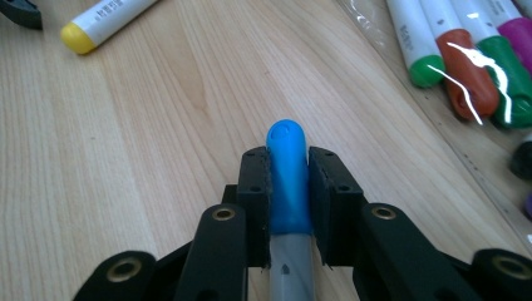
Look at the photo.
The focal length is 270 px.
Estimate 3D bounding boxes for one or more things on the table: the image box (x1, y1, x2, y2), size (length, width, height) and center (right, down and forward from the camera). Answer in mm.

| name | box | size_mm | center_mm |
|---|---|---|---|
| black plastic part | [309, 147, 368, 266] | [43, 13, 28] | [23, 17, 97] |

